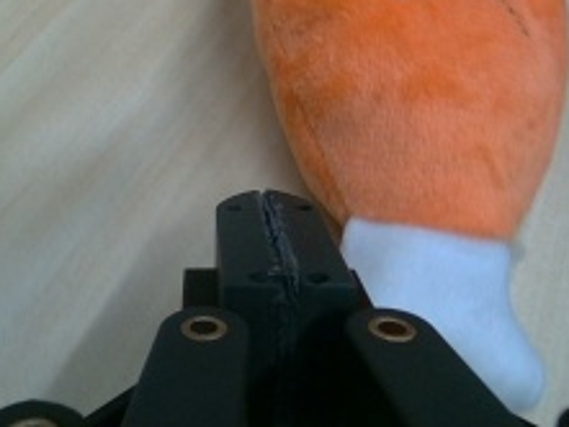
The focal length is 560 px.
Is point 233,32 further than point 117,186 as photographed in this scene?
Yes

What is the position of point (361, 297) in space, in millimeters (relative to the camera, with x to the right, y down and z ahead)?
(11, 12, 83)

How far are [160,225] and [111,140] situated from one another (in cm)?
2.6

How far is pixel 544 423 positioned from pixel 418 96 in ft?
0.252

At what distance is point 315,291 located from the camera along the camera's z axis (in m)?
0.079

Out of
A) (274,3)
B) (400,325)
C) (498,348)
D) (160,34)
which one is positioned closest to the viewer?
(400,325)

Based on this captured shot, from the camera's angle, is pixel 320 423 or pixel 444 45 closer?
pixel 320 423

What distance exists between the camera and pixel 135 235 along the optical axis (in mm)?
127

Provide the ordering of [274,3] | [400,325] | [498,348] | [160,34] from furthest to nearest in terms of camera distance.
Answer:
1. [160,34]
2. [274,3]
3. [498,348]
4. [400,325]

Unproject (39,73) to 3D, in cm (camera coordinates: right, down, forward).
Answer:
(-6.4, -3.7, 13.8)

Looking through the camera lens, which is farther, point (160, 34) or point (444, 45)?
point (160, 34)

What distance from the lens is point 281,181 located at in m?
0.143

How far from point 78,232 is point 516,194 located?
0.095 metres

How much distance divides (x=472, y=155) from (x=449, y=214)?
0.048 feet

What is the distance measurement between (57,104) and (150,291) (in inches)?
2.17

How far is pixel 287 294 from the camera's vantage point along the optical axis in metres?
0.080

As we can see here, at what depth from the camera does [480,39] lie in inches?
4.54

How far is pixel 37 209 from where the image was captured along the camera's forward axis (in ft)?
0.403

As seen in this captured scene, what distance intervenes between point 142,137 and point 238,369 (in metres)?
0.088

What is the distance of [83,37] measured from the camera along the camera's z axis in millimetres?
147

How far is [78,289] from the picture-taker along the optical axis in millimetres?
118

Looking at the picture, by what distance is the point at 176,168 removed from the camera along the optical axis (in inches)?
5.39

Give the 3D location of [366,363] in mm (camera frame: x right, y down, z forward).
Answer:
(9, 18, 67)
